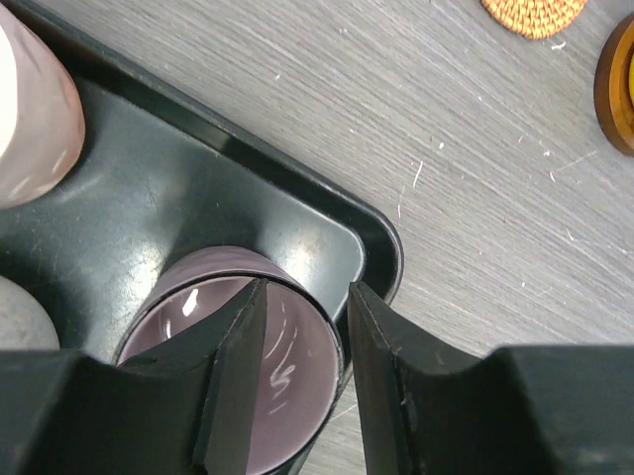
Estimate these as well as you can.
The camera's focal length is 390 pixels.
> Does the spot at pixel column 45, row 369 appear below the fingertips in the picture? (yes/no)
Yes.
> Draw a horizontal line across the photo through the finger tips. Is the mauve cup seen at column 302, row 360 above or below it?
The mauve cup seen at column 302, row 360 appears below the finger tips in the photo.
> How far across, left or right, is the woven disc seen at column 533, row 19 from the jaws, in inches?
About 5.7 inches to the right.
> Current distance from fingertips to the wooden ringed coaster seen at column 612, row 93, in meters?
Roughly 0.272 meters.
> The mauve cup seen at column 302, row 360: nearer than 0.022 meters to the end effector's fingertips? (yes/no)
no
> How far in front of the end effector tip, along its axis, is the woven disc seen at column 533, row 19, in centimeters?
The woven disc seen at column 533, row 19 is 18.9 centimeters ahead.
